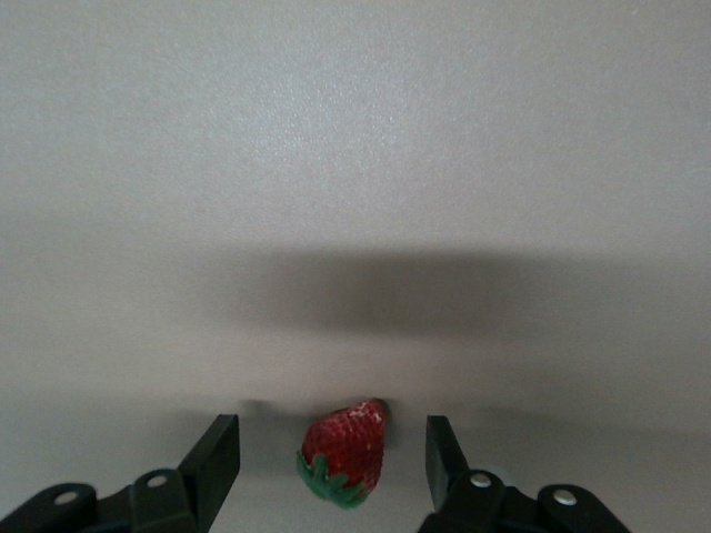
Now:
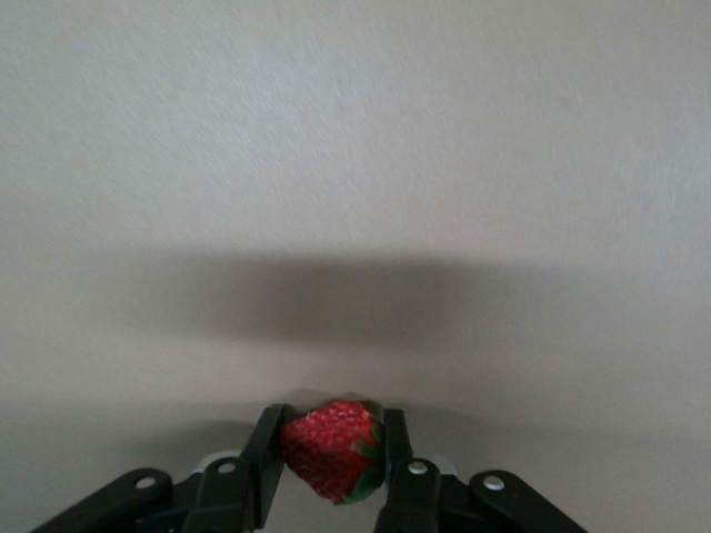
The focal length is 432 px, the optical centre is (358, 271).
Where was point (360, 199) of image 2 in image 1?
[405, 140]
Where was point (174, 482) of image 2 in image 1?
on the gripper
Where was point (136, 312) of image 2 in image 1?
[199, 261]
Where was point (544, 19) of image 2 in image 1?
out of view
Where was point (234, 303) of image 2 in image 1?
[288, 249]
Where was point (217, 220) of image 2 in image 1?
[269, 169]
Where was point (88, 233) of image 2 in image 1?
[154, 189]
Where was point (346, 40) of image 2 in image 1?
out of view
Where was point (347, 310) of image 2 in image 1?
[396, 251]
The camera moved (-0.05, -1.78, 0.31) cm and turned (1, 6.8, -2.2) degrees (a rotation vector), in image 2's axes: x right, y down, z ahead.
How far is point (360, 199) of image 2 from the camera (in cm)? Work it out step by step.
Match in image 1: (405, 140)
Lens distortion: small
With the camera's turn undone = (405, 140) rotated by (-1, -6.8, 2.2) degrees = (358, 150)
Shift in y = 150 - 199 = -49 px
Pixels from centre = 150 - 271 = -121 px
Depth = (focal length × move down - pixels from centre × move ahead) / shift = (432 × (-1.78) - (-121) × 0.31) / (-49) = (-768.96 - (-37.51)) / (-49) = -731.45 / (-49) = 14.9 cm
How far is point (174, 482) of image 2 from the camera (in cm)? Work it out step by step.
Match in image 1: it moves with the camera, so can't triangulate
Estimated depth ≈ 15.7 cm
